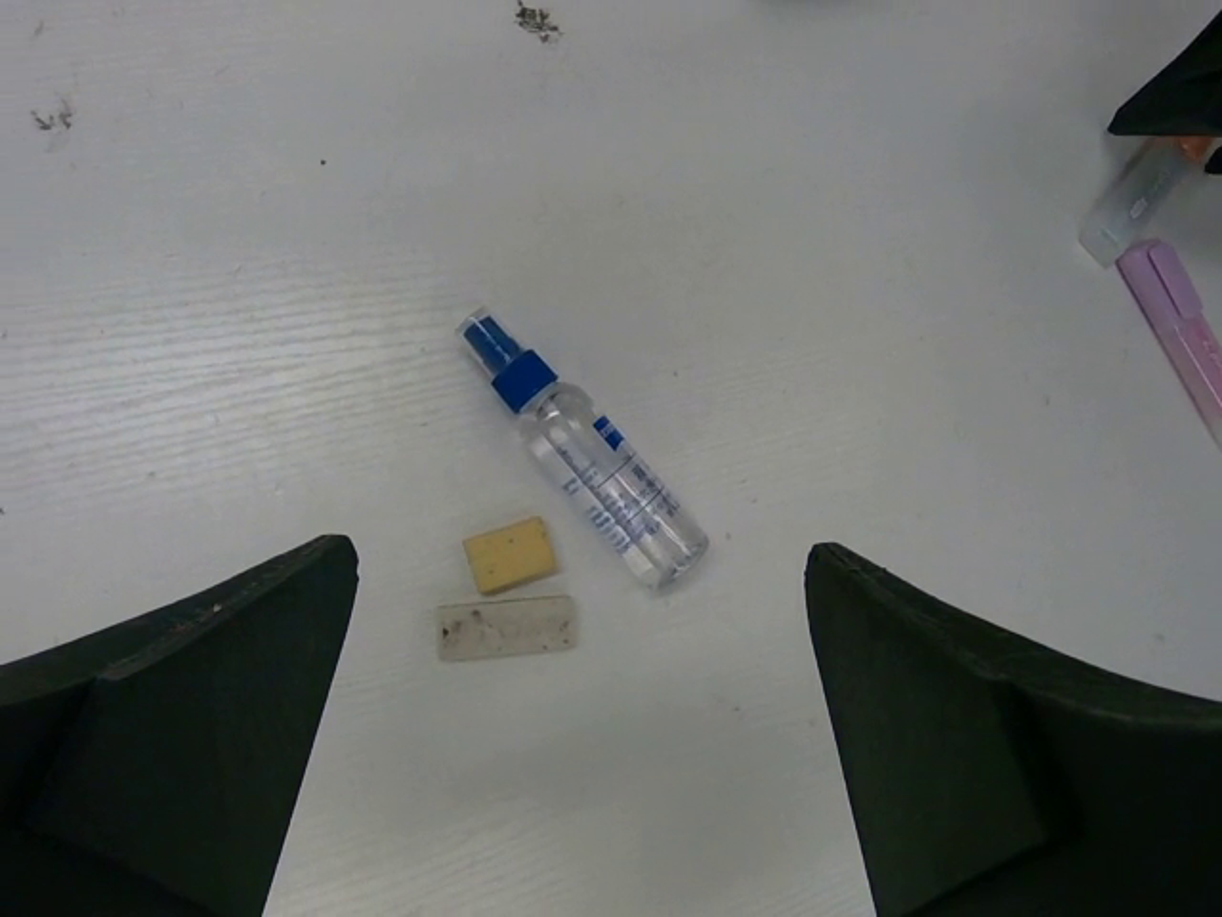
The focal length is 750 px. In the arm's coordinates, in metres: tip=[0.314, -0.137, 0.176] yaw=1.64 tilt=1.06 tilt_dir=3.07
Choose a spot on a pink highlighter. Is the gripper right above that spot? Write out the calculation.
Pink highlighter: pixel (1152, 268)
Going straight down, the gripper lands at: (499, 570)
Error right in the picture ~ 0.323 m
Error up in the picture ~ 0.153 m
Picture right, in the arm's axes = (cos(yaw), sin(yaw)) = (cos(1.64), sin(1.64)) = (-0.069, 0.998)
Picture up, in the arm's axes = (-sin(yaw), cos(yaw)) = (-0.998, -0.069)
Move = error right * picture right + error up * picture up = 0.323 * (-0.069, 0.998) + 0.153 * (-0.998, -0.069) = (-0.175, 0.312) m
Goal = tip + move = (0.314, -0.137) + (-0.175, 0.312) = (0.139, 0.175) m
Length of the move = sqrt((-0.175)**2 + 0.312**2) = 0.358 m
Lined up (within 0.02 m)? 0.358 >= 0.02, so no
